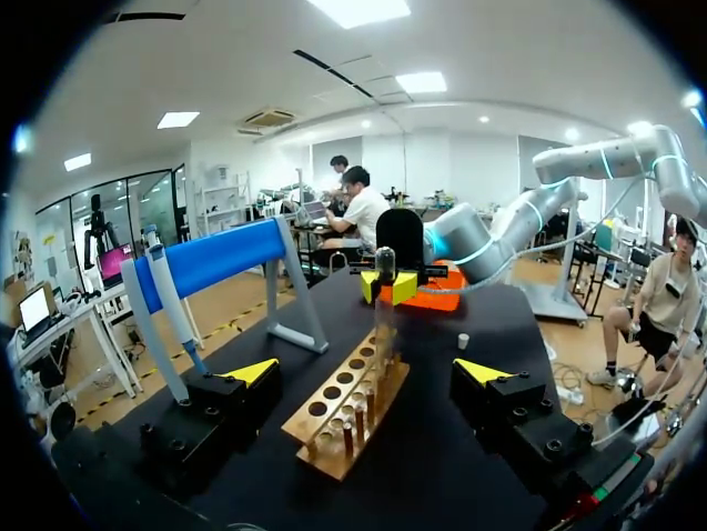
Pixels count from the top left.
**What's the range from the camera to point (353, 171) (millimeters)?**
around 2068 millimeters

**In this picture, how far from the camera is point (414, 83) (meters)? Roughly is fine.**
around 2.37 meters

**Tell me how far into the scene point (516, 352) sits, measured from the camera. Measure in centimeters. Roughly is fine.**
around 38 centimeters

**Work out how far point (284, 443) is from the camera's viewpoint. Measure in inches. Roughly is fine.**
around 10 inches

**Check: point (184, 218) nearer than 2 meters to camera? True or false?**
false

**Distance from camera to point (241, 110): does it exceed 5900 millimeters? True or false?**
false

